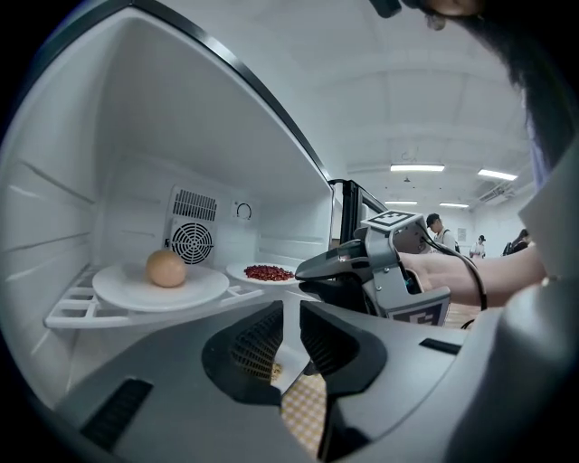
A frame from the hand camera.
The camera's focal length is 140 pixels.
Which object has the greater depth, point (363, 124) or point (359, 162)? point (359, 162)
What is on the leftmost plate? A brown egg
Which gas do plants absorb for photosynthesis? Carbon dioxide
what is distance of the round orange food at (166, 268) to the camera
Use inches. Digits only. 4.4
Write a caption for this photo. A gripper reaches into a white fridge-like compartment holding plates of food.
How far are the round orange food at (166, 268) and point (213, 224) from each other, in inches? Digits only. 7.0
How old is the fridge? Can't tell from the photo
